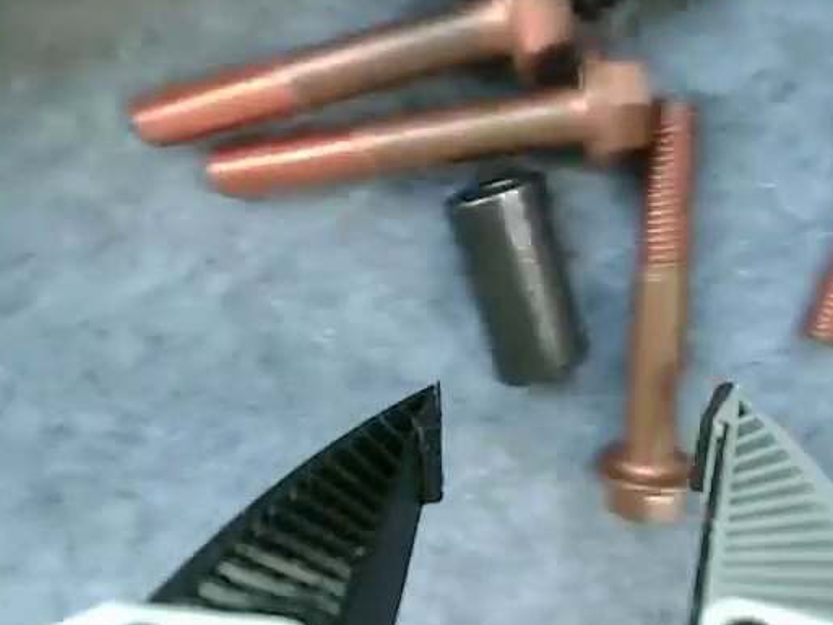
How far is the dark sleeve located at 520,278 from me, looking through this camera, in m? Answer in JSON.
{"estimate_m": 0.118}
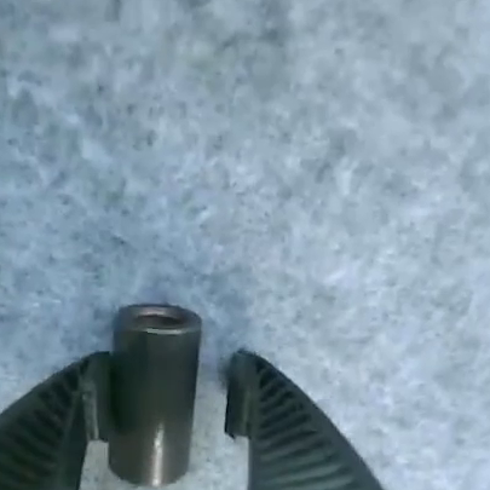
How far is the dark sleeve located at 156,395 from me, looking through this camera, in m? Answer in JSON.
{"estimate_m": 0.117}
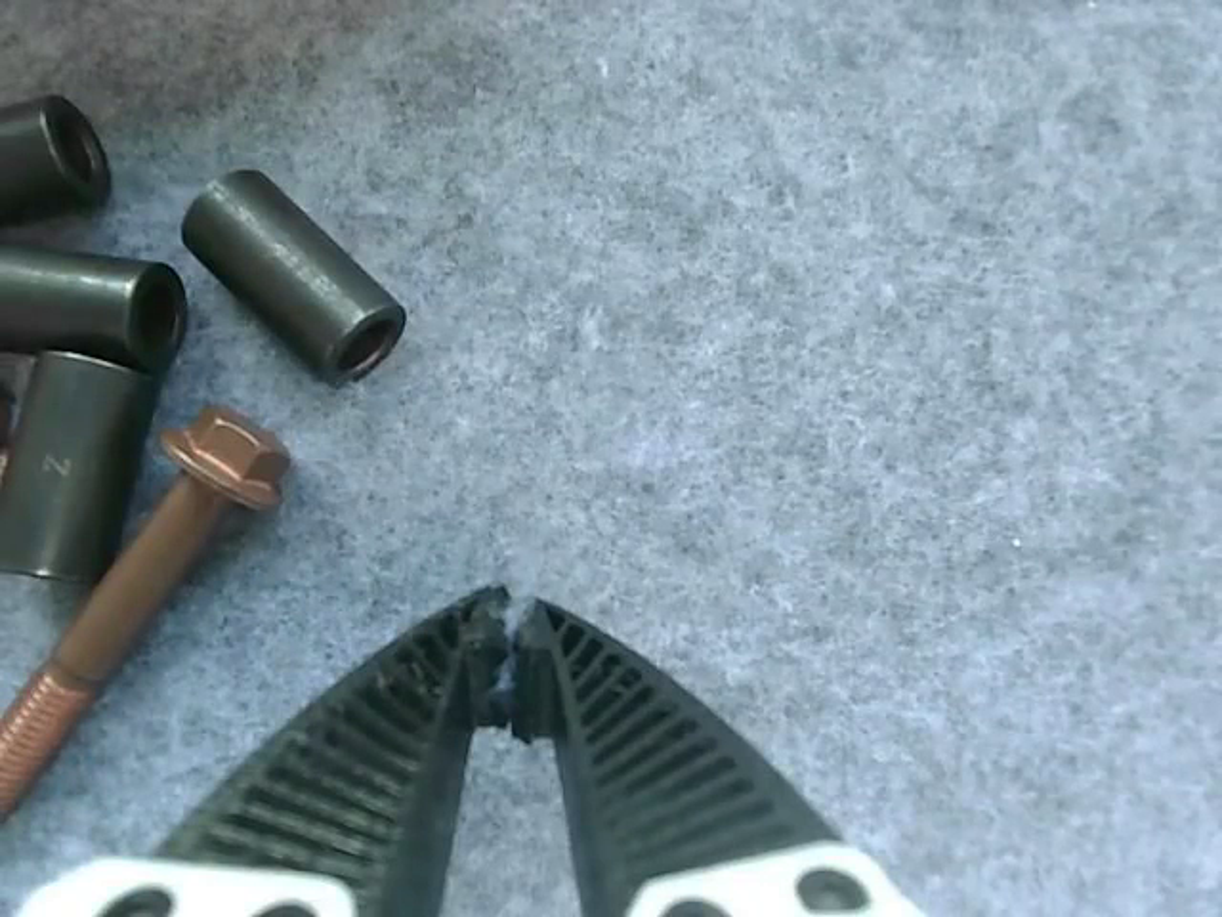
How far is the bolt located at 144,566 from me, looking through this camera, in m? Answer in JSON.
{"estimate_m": 0.127}
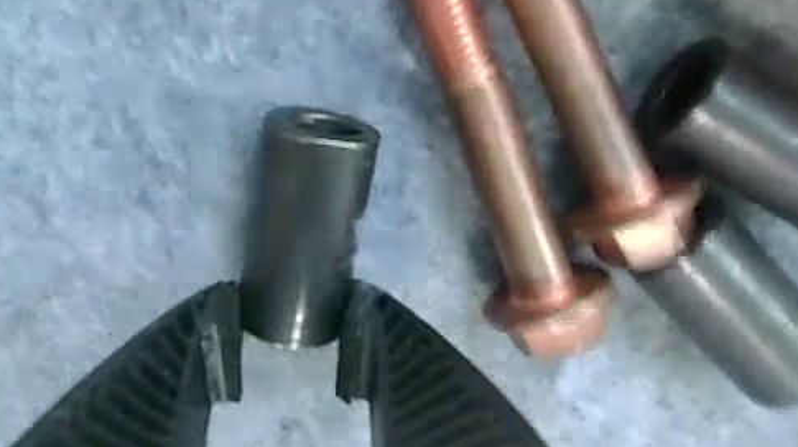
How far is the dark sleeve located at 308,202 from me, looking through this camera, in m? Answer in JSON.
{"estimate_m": 0.108}
